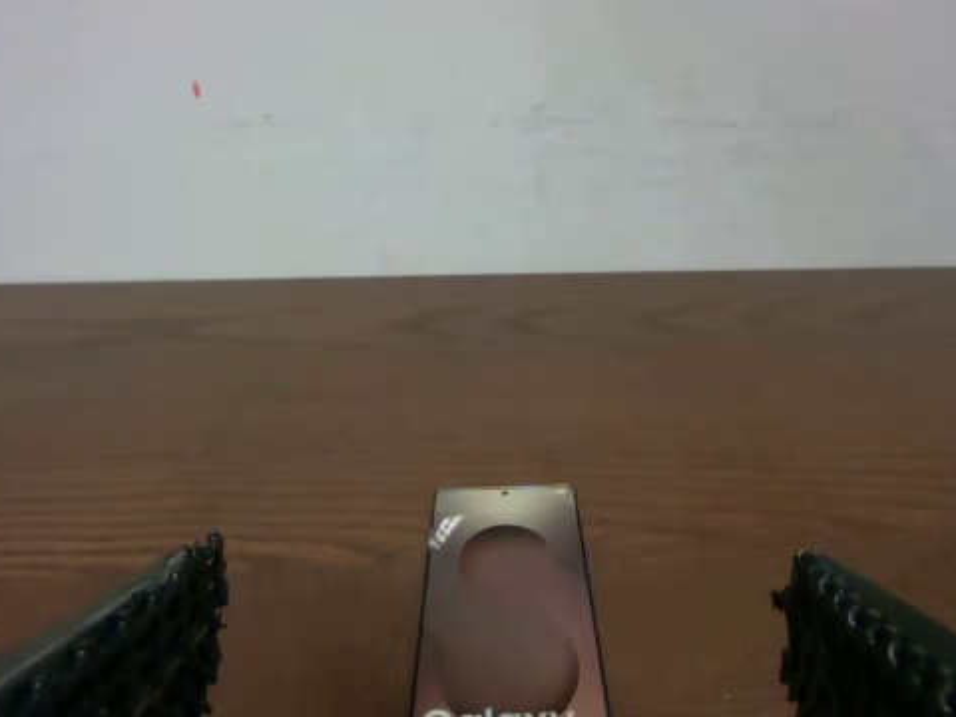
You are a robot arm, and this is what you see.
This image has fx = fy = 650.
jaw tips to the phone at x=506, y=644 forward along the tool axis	119mm.
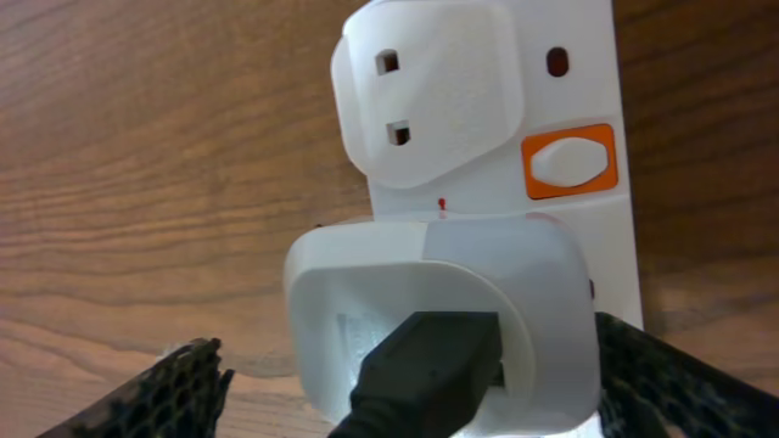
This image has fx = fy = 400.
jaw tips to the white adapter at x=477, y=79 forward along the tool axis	26mm.
